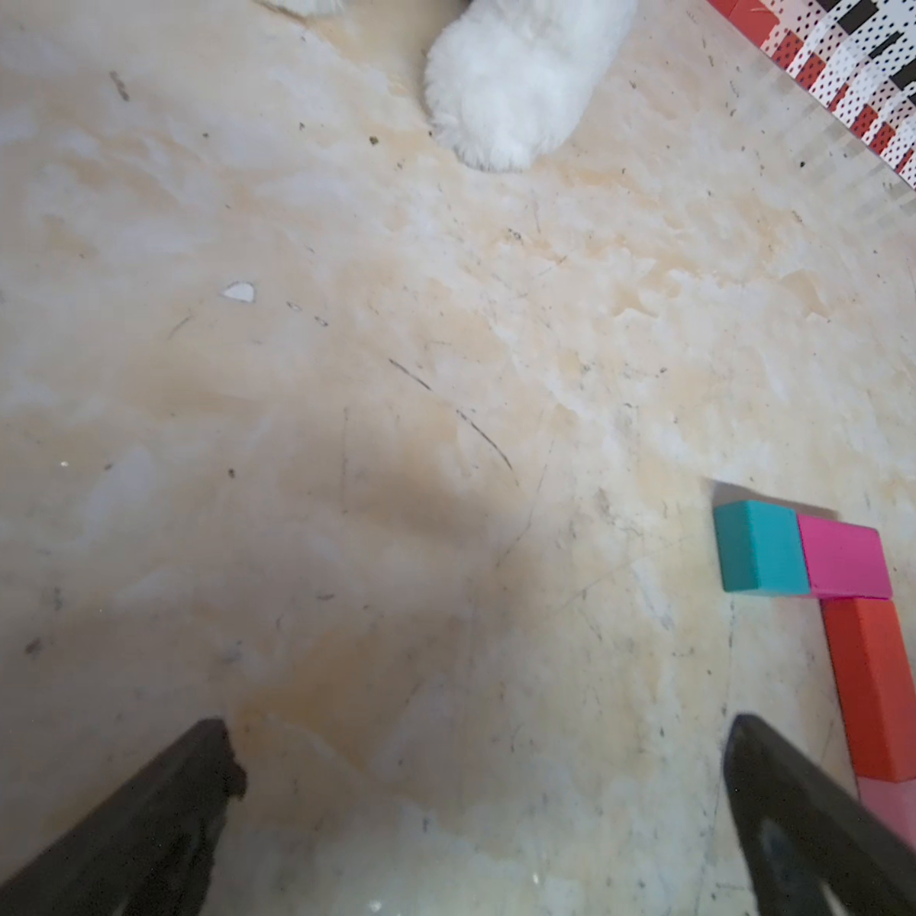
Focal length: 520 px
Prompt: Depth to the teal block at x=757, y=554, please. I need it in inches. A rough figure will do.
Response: 7

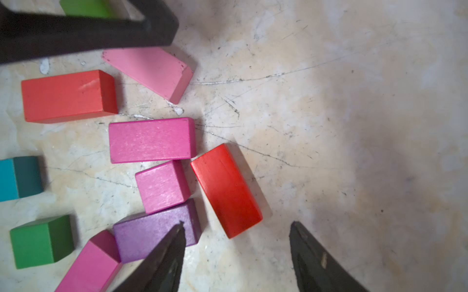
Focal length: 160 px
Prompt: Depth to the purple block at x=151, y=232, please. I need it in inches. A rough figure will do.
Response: 5

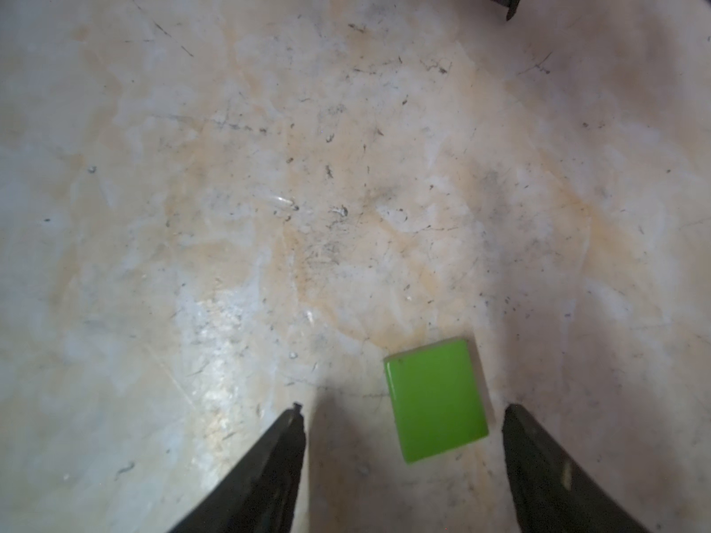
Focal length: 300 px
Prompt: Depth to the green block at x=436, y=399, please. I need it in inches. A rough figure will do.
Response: 4

